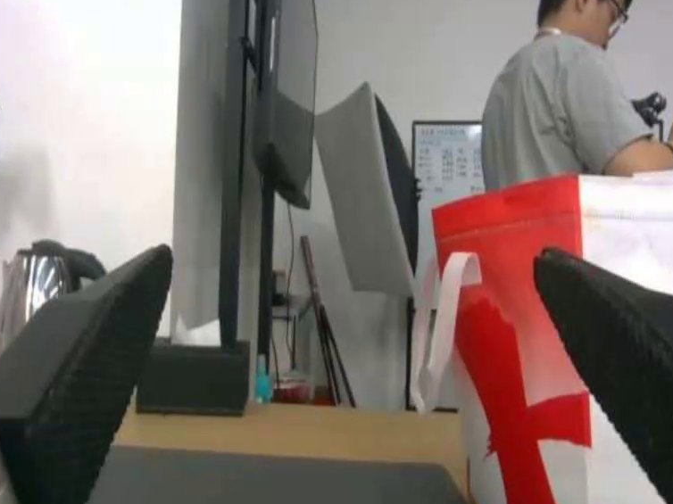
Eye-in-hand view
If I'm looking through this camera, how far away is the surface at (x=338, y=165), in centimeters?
197.1 centimeters
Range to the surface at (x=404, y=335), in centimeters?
300.9 centimeters
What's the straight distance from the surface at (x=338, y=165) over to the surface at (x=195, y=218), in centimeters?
102.2 centimeters
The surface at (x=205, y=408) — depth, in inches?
31.8 inches
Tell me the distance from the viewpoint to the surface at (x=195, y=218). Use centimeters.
103.9 centimeters
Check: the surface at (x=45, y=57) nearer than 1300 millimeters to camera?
yes
